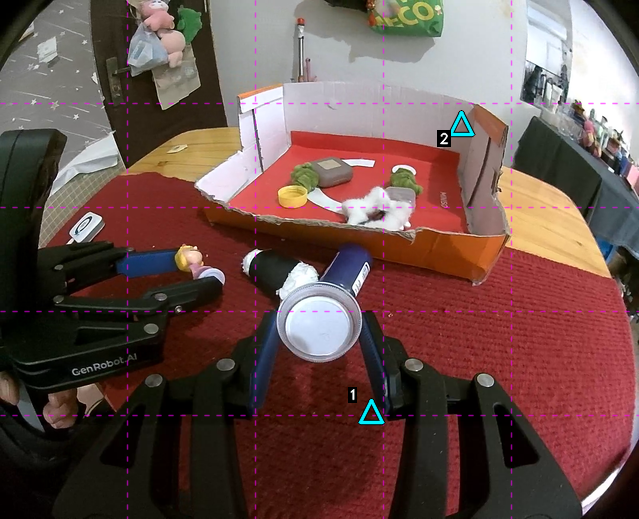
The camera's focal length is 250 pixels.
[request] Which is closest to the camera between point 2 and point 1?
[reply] Point 1
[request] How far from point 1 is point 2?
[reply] ~33.0 cm
